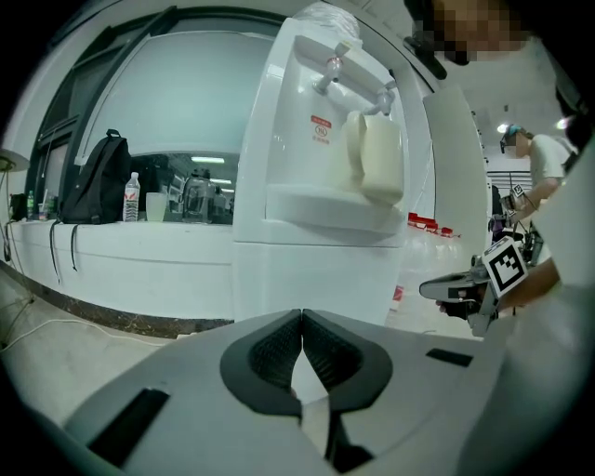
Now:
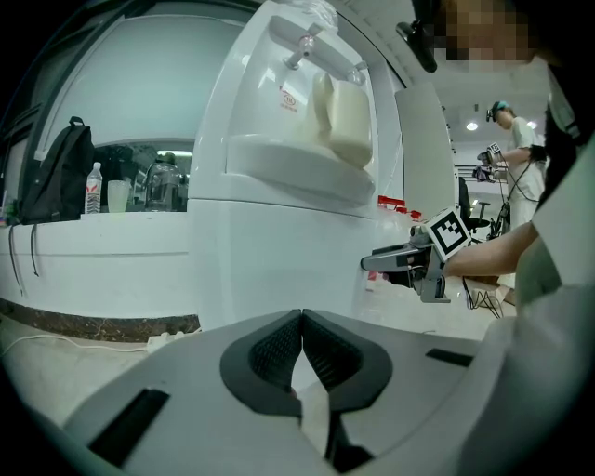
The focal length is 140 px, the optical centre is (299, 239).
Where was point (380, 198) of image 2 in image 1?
[410, 216]
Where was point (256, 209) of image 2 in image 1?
[292, 250]
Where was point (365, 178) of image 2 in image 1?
[395, 213]
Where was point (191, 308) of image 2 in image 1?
[220, 313]
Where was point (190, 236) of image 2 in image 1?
[235, 273]
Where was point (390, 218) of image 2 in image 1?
[420, 239]
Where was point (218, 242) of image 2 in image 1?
[258, 278]
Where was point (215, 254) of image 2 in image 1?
[256, 288]
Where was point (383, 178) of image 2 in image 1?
[414, 193]
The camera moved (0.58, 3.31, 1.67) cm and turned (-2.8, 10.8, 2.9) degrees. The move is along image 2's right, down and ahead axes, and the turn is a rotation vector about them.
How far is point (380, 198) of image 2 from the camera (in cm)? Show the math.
In image 1: (410, 216)
Lens distortion: too large to triangulate
Depth by eye ≈ 45.9 cm
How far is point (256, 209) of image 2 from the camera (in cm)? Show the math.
In image 1: (292, 250)
Lens distortion: small
Corrected for the turn = (292, 250) rotated by (2.8, -10.8, -2.9) degrees = (265, 244)
Disparity in y = 244 - 209 = 35 px
Pixels from centre = 244 - 239 = 5 px
Depth = (focal length * move down - pixels from centre * move ahead) / disparity = (140 * 3.31 - 5 * 1.67) / 35 = (463.4 - 8.35) / 35 = 455.05 / 35 = 13.0 cm
